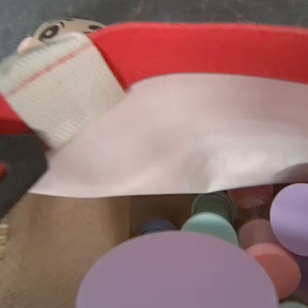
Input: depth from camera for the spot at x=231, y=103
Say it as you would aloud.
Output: twelve centimetres
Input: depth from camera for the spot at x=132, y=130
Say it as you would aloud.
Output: fifteen centimetres
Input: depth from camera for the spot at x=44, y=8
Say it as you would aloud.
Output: forty-four centimetres
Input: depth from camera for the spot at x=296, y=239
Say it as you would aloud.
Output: twenty centimetres
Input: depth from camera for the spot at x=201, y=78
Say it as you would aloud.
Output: eleven centimetres
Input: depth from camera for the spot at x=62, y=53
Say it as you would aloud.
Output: eleven centimetres
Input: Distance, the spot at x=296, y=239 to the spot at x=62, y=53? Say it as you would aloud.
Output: eighteen centimetres
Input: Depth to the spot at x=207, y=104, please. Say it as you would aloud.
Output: thirteen centimetres
